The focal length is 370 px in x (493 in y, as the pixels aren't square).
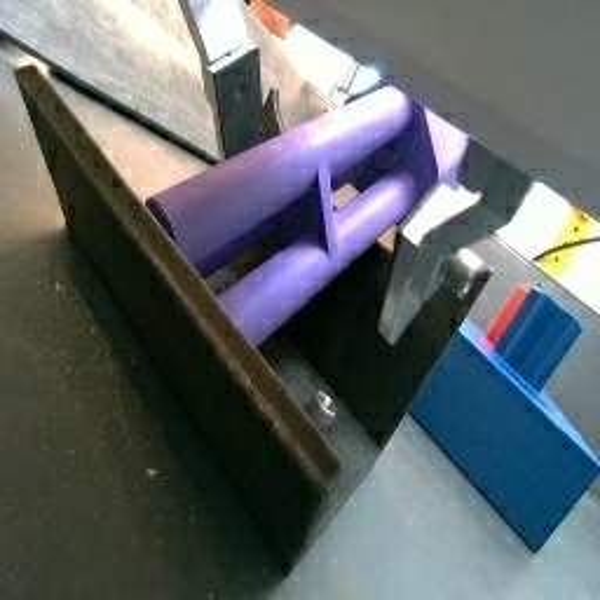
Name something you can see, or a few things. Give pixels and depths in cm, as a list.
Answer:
- dark fixture (188, 317): 7.7 cm

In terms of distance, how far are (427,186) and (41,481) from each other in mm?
147

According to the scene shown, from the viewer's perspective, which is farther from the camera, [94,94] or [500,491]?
[94,94]

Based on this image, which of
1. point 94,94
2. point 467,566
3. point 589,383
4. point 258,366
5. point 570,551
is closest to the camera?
point 258,366

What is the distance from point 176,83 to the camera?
0.361 m

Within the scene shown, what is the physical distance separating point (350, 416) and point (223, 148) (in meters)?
0.100

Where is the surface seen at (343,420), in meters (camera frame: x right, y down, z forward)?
(0.020, 0.037, 0.148)

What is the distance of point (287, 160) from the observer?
0.363 ft

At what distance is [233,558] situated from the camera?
0.271 ft

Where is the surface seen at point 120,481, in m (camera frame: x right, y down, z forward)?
(-0.037, 0.030, 0.079)

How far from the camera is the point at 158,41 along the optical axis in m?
0.346

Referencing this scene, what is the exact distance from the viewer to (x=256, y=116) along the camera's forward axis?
0.510ft

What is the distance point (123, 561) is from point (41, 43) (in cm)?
28.4

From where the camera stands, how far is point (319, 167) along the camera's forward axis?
0.389 ft

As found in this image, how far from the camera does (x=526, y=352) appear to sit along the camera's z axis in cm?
28.9

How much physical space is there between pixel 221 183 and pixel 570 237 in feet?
2.014

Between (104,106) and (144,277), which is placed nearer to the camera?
(144,277)

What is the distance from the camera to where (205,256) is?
3.79 inches
